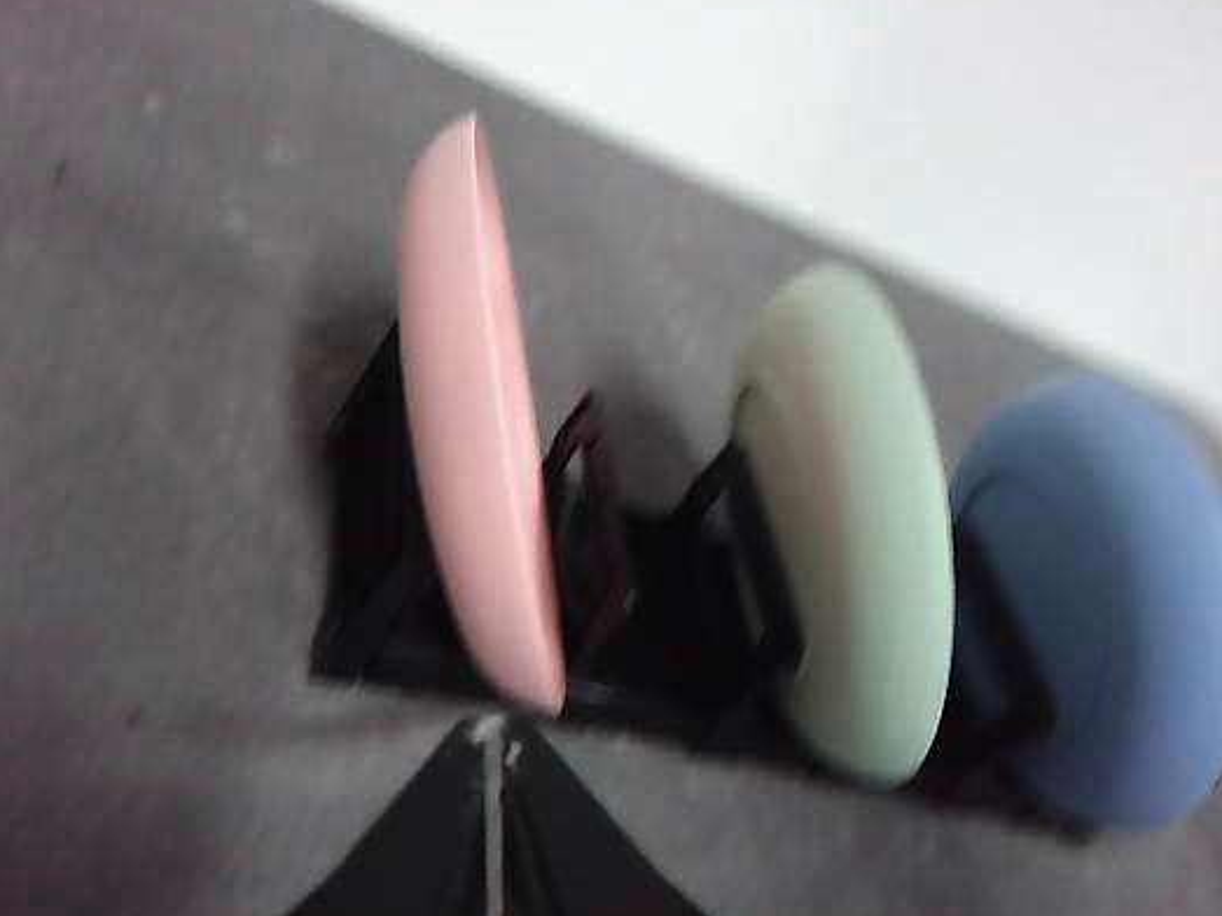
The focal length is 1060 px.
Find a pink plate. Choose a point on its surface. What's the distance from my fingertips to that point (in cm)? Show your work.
Where the fingertips would meet: pixel (503, 751), depth: about 12.3 cm
Pink plate: pixel (468, 396), depth: about 27.4 cm
Forward = object depth - fingertip depth = 27.4 - 12.3 = 15.1 cm
Right of the fingertips: about -0.8 cm
Down from the fingertips: about -5.6 cm
Distance = sqrt(forward^2 + right^2 + down^2) = sqrt(15.1^2 + (-0.8)^2 + (-5.6)^2) = 16.1 cm
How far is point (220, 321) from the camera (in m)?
0.456
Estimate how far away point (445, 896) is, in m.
0.085
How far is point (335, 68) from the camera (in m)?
0.632
